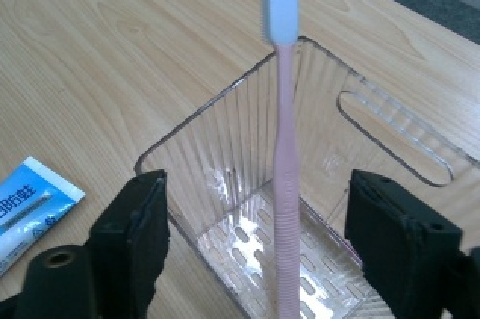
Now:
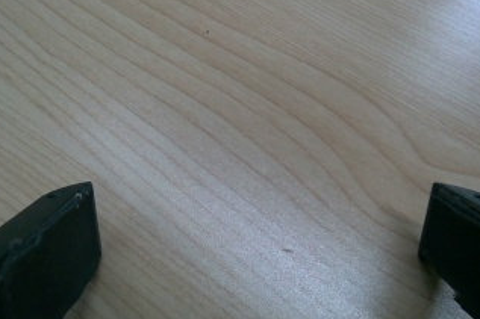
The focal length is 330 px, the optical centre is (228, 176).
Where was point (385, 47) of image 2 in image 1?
out of view
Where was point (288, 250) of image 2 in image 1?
out of view
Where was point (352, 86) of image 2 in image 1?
out of view
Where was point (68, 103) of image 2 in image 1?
out of view
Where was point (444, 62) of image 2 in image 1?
out of view
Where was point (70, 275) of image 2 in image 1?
on the gripper
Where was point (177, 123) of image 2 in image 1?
out of view
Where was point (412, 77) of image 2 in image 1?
out of view
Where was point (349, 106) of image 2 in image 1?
out of view
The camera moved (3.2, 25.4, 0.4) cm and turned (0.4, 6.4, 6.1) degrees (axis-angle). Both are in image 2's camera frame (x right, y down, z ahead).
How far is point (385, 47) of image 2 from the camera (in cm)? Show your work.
In image 1: out of view, so can't triangulate
Depth by eye ≈ 13.3 cm
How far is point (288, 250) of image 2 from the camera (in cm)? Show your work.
In image 1: out of view, so can't triangulate
Depth by eye ≈ 9.8 cm
